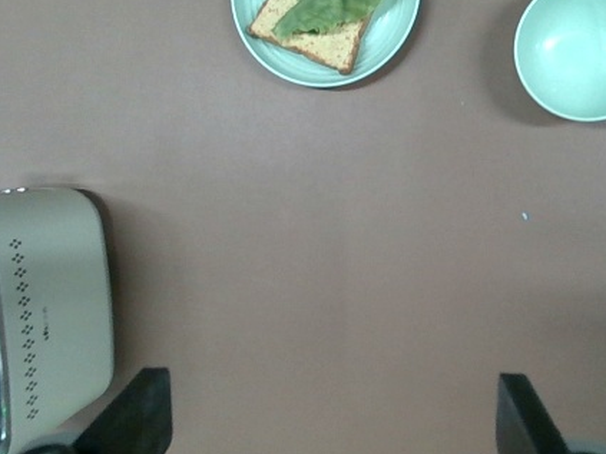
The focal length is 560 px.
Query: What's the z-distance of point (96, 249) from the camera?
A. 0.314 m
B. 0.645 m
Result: B. 0.645 m
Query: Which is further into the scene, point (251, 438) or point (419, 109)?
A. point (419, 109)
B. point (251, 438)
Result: B. point (251, 438)
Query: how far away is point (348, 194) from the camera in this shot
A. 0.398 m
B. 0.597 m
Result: B. 0.597 m
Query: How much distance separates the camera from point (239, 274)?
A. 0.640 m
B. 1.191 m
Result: A. 0.640 m
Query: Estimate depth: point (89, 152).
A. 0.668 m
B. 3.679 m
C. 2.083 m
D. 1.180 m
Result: A. 0.668 m
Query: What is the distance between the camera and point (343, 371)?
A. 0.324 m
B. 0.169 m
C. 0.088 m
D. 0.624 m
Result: D. 0.624 m
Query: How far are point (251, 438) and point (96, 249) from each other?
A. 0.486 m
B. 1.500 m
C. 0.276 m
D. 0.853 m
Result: C. 0.276 m
